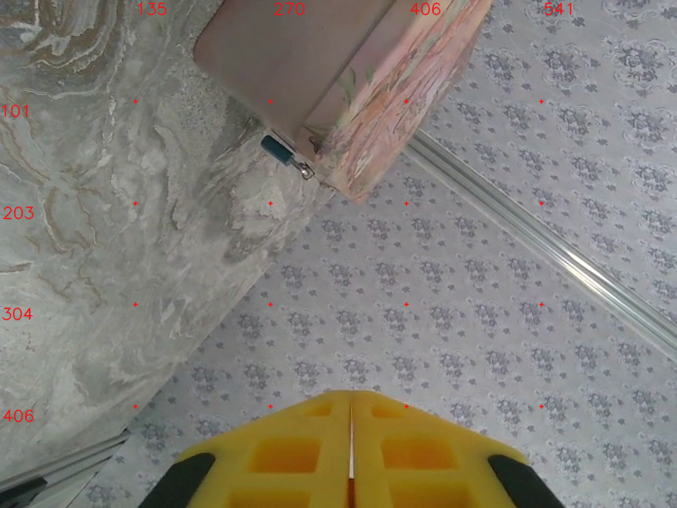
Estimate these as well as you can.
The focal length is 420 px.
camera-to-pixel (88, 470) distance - 571 millimetres
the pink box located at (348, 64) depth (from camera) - 197 millimetres
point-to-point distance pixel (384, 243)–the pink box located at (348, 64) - 608 millimetres
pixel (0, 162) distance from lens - 165 millimetres
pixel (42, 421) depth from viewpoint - 361 millimetres
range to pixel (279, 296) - 750 millimetres
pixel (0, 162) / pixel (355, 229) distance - 653 millimetres
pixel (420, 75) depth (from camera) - 278 millimetres
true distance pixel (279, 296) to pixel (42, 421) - 423 millimetres
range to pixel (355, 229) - 798 millimetres
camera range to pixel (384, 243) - 796 millimetres
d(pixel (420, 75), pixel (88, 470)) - 655 millimetres
